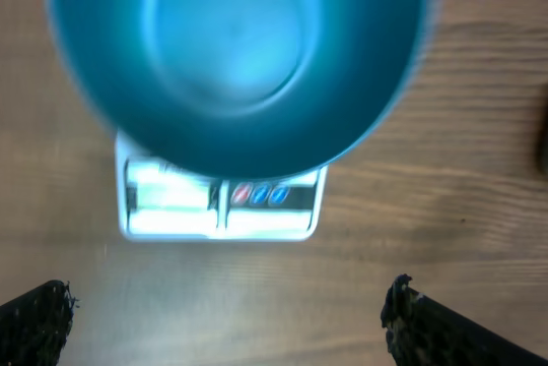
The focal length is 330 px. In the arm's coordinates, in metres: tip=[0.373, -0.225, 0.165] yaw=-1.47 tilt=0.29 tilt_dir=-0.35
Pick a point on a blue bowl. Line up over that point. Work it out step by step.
Blue bowl: at (248, 85)
Spot straight below the gripper: (205, 189)
Gap right in the image: about 0.027 m
Gap up in the image: about 0.072 m
Image right, in the arm's axes = (cos(yaw), sin(yaw)) = (cos(-1.47), sin(-1.47)) = (0.101, -0.995)
Image up, in the arm's axes = (-sin(yaw), cos(yaw)) = (0.995, 0.101)
Move = gap right * image right + gap up * image up = 0.027 * (0.101, -0.995) + 0.072 * (0.995, 0.101) = (0.074, -0.020) m
Target = tip + move = (0.373, -0.225) + (0.074, -0.020) = (0.447, -0.245) m
Length of the move = sqrt(0.074^2 + (-0.020)^2) = 0.077 m
Lined up to begin with (within 0.02 m)? 0.077 >= 0.02, so no
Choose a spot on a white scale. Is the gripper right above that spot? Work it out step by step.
White scale: at (181, 204)
Spot straight below the gripper: (205, 189)
Gap right in the image: about -0.017 m
Gap up in the image: about -0.012 m
Image right, in the arm's axes = (cos(yaw), sin(yaw)) = (cos(-1.47), sin(-1.47)) = (0.101, -0.995)
Image up, in the arm's axes = (-sin(yaw), cos(yaw)) = (0.995, 0.101)
Move = gap right * image right + gap up * image up = -0.017 * (0.101, -0.995) + (-0.012) * (0.995, 0.101) = (-0.014, 0.016) m
Target = tip + move = (0.373, -0.225) + (-0.014, 0.016) = (0.359, -0.209) m
Length of the move = sqrt((-0.014)^2 + 0.016^2) = 0.021 m
Lined up (within 0.02 m)? 0.021 >= 0.02, so no
